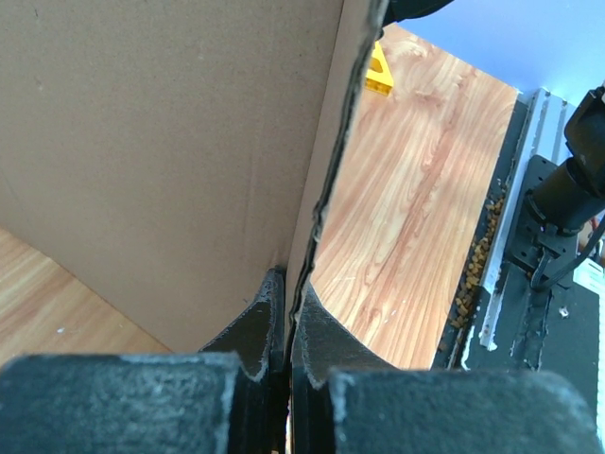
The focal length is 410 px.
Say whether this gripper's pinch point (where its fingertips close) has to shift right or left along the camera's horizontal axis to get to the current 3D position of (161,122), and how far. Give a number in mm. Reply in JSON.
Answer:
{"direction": "left", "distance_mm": 38}

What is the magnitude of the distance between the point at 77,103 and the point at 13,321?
0.623 ft

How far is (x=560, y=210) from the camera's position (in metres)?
0.44

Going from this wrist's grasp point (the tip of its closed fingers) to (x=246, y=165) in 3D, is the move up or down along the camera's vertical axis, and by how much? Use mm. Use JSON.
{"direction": "up", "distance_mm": 36}

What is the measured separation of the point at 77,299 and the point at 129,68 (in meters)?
0.21

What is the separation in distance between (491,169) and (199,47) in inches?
18.68

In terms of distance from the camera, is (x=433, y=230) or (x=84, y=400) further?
(x=433, y=230)

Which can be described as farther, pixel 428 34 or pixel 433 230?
pixel 428 34

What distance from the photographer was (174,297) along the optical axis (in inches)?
7.93

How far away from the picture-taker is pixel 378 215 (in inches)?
15.87

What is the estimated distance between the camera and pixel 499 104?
1.979ft

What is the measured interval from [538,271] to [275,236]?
376 millimetres

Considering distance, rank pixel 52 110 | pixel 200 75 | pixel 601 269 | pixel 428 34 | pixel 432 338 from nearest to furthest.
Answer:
pixel 200 75 < pixel 52 110 < pixel 432 338 < pixel 601 269 < pixel 428 34

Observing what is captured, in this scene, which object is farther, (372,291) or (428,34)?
(428,34)

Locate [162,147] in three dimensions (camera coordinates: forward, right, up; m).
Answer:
(0.131, -0.045, 0.026)

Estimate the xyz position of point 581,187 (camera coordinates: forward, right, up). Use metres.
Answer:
(0.416, 0.281, 0.039)

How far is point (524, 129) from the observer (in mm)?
603

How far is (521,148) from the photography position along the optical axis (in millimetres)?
558

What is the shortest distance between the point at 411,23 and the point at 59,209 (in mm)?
656

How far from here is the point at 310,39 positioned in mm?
84

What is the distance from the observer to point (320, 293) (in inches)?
13.12

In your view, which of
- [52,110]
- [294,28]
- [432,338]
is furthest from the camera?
[432,338]

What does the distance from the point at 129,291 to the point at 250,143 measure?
16.5cm

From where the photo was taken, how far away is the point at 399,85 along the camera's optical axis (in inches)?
21.89

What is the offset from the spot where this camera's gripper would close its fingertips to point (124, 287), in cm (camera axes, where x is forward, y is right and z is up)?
(8.7, -9.9, -1.6)

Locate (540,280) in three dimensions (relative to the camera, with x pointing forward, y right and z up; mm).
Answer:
(408, 235, -53)

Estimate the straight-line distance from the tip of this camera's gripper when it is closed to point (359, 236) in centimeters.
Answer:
23.8
